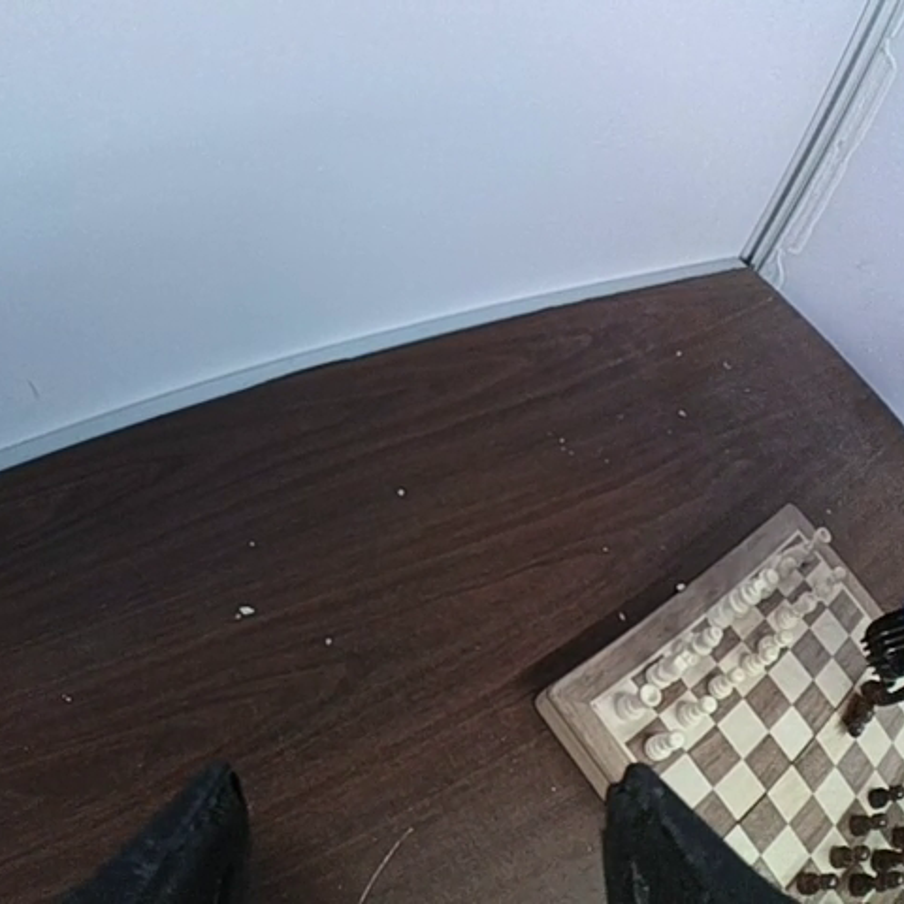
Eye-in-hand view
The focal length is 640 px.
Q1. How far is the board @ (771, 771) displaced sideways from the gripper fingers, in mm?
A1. 223 millimeters right.

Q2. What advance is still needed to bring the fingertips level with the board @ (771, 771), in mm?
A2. About 166 millimeters.

